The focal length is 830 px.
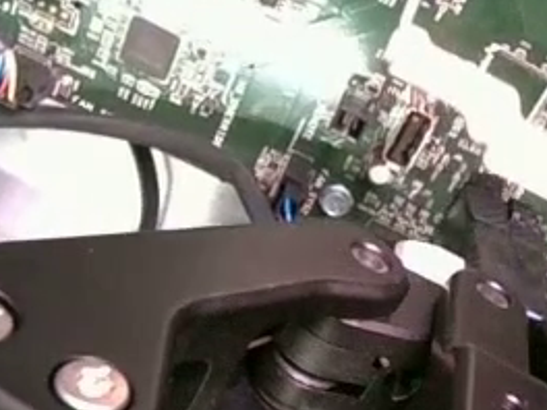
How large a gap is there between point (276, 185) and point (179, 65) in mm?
34

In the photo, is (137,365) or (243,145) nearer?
(137,365)

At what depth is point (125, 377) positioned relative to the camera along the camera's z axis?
0.249 feet

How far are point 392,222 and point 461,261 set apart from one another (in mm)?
62

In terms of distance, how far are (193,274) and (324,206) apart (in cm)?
10.7

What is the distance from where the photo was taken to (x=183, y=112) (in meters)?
0.198

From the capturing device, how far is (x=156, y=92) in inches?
7.74

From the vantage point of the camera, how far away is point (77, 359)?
76 mm

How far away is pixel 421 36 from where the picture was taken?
0.179 metres

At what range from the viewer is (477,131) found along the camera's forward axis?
0.186m

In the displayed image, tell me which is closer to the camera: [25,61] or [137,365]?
[137,365]

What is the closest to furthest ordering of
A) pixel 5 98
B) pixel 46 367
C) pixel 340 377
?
pixel 46 367
pixel 340 377
pixel 5 98

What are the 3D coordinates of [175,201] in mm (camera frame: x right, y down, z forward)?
(-25, 0, 224)

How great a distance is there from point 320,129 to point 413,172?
0.024 meters

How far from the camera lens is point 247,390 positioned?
110 mm

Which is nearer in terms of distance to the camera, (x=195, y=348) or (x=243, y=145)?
(x=195, y=348)

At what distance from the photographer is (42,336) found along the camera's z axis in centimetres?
7.7

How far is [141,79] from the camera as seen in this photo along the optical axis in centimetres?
19.6

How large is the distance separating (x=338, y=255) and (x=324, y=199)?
8.8 cm

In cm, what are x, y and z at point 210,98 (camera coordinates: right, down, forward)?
(-1.3, -2.4, 19.5)

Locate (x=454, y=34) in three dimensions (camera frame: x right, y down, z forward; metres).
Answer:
(0.039, -0.037, 0.177)

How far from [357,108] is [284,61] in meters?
0.019

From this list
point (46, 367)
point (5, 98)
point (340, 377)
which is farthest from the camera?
point (5, 98)
